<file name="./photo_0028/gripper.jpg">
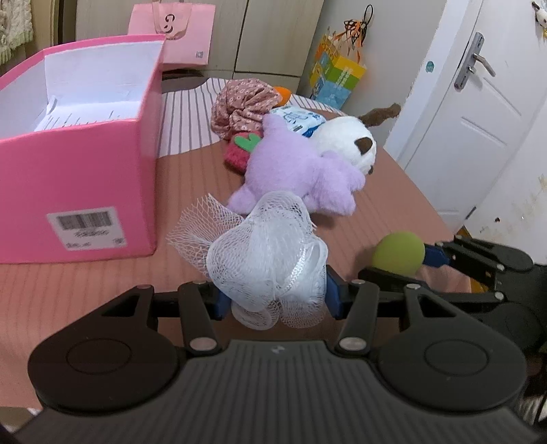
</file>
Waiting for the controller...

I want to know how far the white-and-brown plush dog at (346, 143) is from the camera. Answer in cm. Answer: 23.7
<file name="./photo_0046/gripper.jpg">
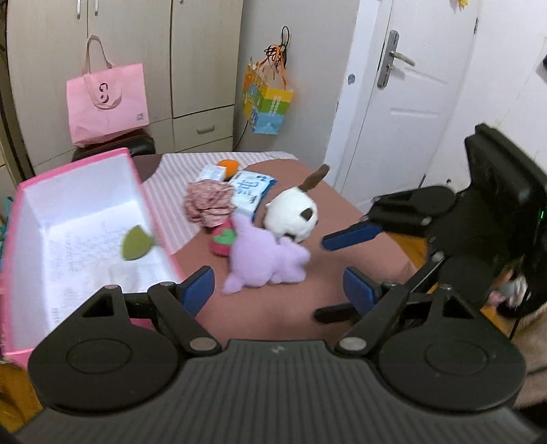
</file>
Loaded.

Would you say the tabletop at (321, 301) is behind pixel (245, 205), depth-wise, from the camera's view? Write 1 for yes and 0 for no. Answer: 0
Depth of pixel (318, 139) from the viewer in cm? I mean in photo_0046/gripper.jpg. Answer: 85.6
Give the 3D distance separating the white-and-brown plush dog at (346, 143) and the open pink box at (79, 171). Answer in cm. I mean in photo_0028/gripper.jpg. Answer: 22.1
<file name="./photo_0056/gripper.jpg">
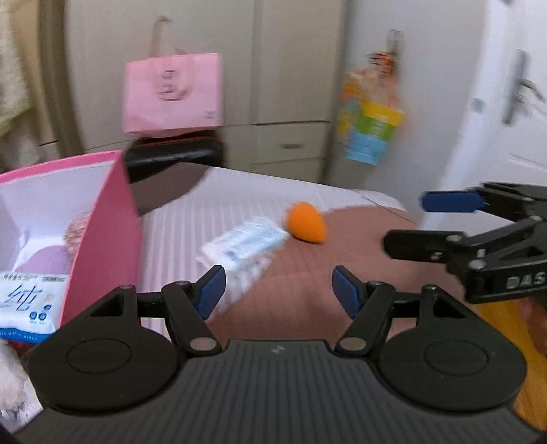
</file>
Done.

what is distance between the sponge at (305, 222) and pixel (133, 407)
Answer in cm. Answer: 25.0
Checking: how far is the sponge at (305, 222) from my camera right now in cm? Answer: 27.5
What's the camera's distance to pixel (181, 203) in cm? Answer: 32.9
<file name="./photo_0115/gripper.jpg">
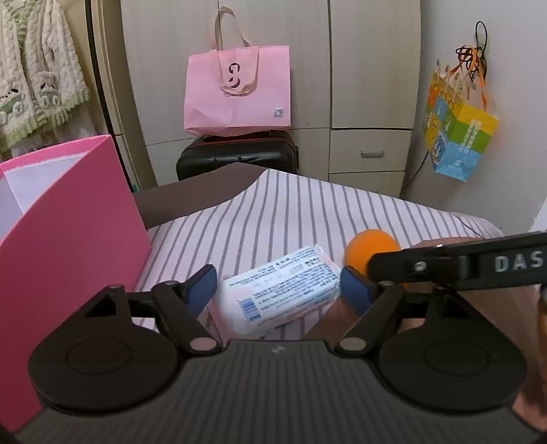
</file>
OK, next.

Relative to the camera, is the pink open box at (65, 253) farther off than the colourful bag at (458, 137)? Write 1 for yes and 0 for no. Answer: 0
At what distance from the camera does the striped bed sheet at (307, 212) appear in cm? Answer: 24.6
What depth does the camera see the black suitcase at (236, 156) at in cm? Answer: 68.6
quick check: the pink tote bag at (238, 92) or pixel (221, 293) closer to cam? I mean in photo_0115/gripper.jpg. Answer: pixel (221, 293)
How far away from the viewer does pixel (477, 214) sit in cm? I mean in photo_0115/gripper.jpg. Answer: 51.4
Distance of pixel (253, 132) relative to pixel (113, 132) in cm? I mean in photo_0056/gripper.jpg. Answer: 55.3
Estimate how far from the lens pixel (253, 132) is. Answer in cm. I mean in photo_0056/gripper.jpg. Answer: 98.9
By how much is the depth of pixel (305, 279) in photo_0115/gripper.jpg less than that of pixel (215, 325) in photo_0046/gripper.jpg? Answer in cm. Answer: 12.0
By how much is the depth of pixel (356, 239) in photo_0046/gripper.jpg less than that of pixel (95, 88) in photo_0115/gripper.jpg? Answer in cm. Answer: 56.5
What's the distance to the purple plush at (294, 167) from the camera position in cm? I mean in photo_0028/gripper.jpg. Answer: 19.2
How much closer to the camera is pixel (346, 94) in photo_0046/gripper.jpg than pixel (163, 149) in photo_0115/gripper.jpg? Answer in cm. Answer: 15.3
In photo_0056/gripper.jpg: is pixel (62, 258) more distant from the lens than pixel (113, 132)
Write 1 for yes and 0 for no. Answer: 0
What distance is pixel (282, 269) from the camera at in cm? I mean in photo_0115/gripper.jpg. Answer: 16.1
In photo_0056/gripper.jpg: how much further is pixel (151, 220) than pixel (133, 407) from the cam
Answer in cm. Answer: 26.0
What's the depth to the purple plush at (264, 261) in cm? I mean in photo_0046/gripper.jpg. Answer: 29.3
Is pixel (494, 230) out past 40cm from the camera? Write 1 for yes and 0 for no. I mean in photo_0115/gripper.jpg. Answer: 0
